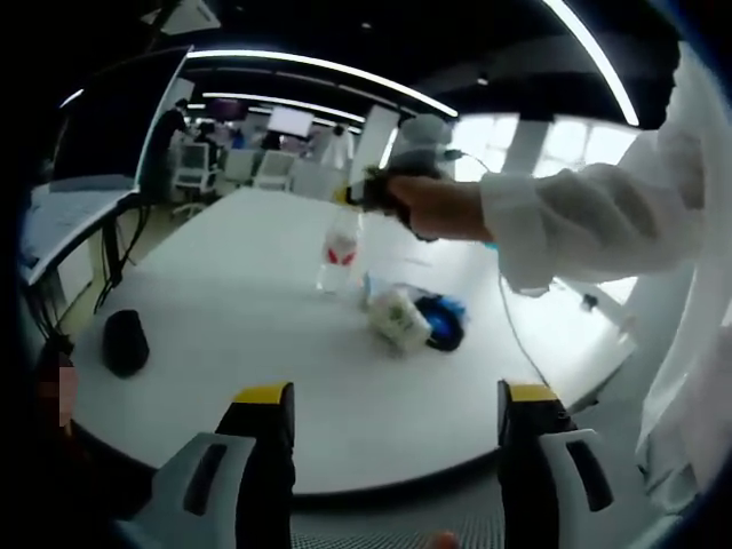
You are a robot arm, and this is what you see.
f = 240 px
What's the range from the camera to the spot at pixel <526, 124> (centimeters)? 249.7 cm
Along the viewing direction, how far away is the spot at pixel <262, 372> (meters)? 0.232 m
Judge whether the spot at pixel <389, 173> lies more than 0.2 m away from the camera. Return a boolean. True
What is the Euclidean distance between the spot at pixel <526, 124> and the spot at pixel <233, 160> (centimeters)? 519.9 cm
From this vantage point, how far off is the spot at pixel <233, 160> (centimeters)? 368.8 cm
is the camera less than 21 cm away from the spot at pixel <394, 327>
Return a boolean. False
